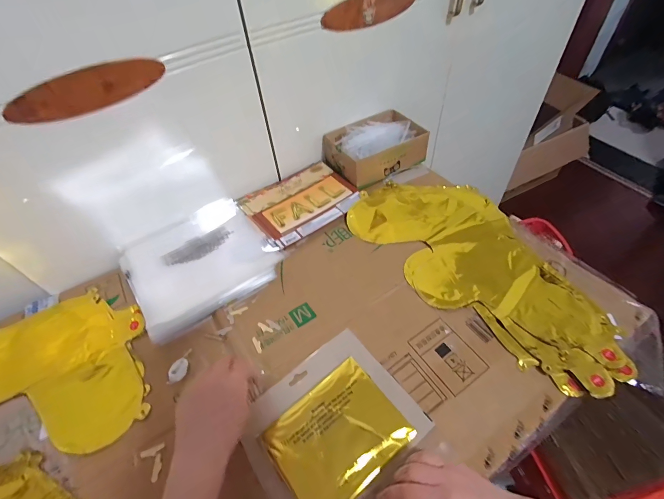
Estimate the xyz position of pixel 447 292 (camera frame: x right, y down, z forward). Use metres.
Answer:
(0.179, 0.066, 0.521)

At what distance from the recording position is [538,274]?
539mm

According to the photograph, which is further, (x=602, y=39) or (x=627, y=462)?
(x=602, y=39)

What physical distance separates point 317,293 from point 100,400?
0.33 meters

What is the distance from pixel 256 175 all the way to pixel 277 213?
0.10 metres

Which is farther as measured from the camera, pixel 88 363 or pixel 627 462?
pixel 627 462

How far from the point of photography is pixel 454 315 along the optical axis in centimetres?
50.2

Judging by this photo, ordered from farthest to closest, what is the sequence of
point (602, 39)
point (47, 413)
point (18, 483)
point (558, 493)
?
point (602, 39), point (558, 493), point (47, 413), point (18, 483)

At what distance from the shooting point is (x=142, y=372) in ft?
1.55

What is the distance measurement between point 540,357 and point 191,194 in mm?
632

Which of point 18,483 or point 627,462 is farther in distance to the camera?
point 627,462

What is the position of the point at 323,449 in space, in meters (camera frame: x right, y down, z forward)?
(-0.010, 0.232, 0.392)

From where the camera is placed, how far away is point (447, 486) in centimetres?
31.7

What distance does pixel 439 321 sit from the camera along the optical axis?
1.626ft

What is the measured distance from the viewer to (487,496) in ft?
1.05

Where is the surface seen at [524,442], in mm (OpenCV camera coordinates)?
(229, 229, 401)

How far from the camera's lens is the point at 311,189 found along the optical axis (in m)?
0.70

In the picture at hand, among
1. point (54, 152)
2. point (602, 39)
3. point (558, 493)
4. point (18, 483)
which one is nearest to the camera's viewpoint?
point (18, 483)

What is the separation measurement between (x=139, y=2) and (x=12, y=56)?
0.22 meters

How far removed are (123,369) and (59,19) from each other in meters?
0.57

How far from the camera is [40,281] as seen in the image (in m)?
0.55

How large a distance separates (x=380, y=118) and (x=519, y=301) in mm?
478

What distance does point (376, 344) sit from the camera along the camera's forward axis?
477 mm
